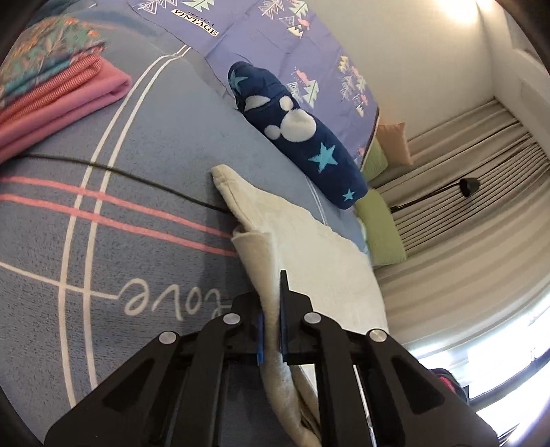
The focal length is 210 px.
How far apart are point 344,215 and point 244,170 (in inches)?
13.76

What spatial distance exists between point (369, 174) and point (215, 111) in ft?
4.661

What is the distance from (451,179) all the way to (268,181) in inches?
63.89

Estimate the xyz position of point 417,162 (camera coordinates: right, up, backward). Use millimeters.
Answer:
(1168, 496, -1361)

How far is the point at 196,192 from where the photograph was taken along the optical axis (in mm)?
149

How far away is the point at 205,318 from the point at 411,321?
59.28 inches

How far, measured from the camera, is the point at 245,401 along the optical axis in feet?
0.305

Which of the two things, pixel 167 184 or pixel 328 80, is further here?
pixel 328 80

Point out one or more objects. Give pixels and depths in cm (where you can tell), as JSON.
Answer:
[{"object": "navy star-print roll", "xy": [302, 137], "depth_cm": 34.6}, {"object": "black cable", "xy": [113, 170]}, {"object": "grey-blue bedspread", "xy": [144, 144], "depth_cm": 12.6}]

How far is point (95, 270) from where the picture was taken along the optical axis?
0.073 meters

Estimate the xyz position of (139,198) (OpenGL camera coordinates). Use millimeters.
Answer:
(-81, 15, -109)

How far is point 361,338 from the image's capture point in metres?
0.069

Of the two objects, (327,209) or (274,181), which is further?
(327,209)

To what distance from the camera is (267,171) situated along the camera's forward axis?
260 millimetres

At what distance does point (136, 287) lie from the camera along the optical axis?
0.287ft

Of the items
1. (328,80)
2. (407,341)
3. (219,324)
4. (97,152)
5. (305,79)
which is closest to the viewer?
(219,324)

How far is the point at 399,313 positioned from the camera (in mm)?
1156

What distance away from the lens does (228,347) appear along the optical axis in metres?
0.066
